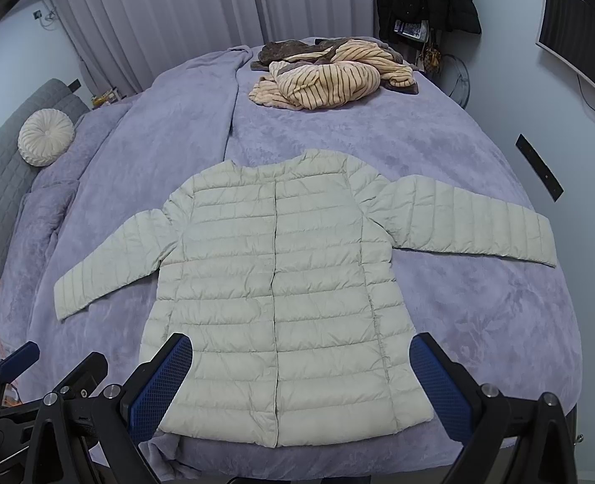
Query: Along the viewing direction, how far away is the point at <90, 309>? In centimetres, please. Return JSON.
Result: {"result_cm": 44.9}
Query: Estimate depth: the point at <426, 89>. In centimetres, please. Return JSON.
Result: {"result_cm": 76.1}
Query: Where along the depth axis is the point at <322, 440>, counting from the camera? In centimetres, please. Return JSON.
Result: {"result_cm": 26.6}
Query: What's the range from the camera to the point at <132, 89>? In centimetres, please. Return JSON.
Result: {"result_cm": 163.8}
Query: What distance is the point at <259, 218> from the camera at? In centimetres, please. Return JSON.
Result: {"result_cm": 50.1}
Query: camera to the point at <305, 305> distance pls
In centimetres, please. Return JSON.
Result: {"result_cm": 38.5}
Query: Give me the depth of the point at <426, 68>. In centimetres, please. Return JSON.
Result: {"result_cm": 138.2}
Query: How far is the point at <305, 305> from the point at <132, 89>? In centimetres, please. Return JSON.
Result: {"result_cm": 240.4}
